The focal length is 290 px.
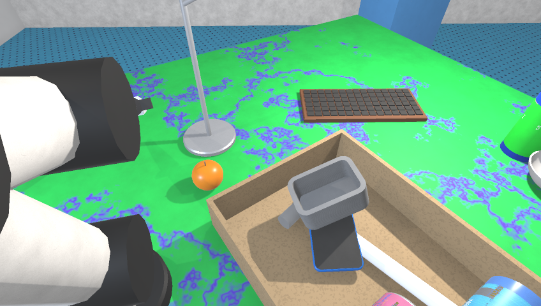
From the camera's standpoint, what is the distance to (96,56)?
2316 millimetres

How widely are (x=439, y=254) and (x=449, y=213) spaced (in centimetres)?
7.9

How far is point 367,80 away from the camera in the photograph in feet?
2.796

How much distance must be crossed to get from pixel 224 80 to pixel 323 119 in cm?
32.9

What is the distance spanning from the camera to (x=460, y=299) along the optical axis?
425 mm

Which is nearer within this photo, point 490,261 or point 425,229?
point 490,261

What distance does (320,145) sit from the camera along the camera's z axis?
55.6 cm

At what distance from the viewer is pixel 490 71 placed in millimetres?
2154

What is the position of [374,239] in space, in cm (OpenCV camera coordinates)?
(17.5, 14.6, 49.3)

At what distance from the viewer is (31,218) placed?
20.2 centimetres

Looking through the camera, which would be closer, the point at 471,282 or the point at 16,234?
the point at 16,234

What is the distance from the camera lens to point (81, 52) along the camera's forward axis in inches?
92.98

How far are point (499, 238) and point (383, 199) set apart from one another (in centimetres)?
19.3

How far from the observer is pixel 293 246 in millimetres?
484

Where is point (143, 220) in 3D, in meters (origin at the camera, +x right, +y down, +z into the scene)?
(-0.171, 0.092, 0.393)

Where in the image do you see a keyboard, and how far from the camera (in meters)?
(360,105), 0.736 meters

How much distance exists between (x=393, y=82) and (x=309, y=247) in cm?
58.6

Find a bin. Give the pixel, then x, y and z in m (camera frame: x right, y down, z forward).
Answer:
(326, 189), at (0.098, 0.064, 0.506)
